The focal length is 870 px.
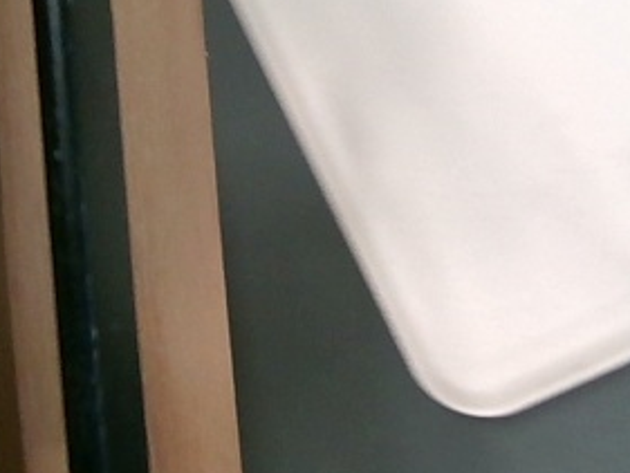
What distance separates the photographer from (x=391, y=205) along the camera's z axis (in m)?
0.404

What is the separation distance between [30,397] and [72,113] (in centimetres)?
5.6

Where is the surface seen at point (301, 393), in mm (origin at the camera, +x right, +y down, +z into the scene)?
(-6, 77, 429)

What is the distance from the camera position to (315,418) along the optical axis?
42.8cm

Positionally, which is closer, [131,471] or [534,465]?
[131,471]

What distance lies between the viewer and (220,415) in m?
0.218

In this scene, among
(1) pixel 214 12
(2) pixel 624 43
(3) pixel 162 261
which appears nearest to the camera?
(3) pixel 162 261

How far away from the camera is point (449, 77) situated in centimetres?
39.0

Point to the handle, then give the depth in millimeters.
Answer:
(95, 292), 137 millimeters

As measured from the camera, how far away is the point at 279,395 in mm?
434

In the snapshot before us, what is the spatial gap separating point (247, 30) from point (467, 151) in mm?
125

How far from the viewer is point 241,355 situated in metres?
0.441

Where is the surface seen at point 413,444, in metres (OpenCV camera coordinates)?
(0.047, 0.098, 0.409)

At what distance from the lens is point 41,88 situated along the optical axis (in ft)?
0.456

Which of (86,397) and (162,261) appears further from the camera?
(162,261)

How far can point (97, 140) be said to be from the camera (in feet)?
0.465

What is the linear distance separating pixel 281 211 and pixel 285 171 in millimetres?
20

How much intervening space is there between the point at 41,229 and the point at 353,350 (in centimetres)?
26.4
